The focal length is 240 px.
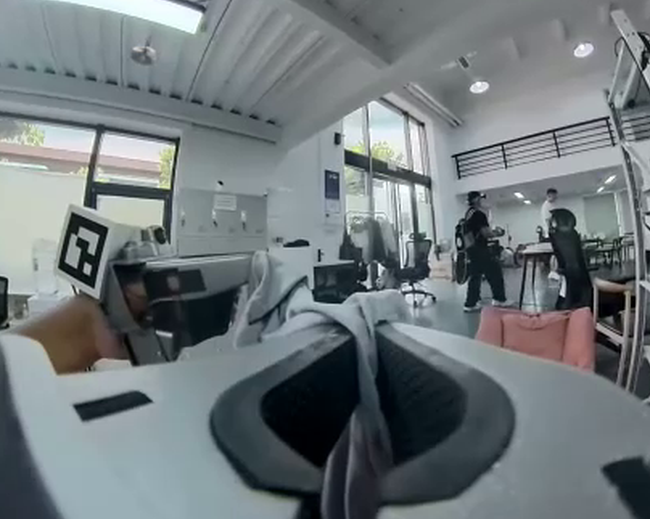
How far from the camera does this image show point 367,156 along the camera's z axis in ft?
15.562

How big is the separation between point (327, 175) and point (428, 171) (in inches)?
158.39

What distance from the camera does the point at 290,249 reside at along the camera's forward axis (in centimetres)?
281.3

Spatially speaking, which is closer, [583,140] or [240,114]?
[240,114]

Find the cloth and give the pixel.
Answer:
(357, 434)

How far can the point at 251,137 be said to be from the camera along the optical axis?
2.990 meters

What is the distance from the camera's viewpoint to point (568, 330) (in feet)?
3.051

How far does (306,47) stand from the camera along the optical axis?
5.067 feet

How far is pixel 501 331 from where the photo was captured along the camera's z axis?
1.233 metres

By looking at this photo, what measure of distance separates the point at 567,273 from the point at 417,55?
6.693ft

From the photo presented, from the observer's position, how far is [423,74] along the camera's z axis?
1.486 metres

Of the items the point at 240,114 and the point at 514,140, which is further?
the point at 514,140

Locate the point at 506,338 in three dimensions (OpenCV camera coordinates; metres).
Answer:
(1.028, 0.520, 1.199)

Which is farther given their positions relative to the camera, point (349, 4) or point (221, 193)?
point (221, 193)

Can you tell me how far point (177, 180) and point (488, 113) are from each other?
26.330ft

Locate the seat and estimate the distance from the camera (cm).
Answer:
(543, 335), 103.1 cm

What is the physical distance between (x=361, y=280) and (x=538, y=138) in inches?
250.19

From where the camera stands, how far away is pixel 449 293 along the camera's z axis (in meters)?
4.199

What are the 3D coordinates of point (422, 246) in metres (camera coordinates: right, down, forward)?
(1.787, -0.196, 4.258)
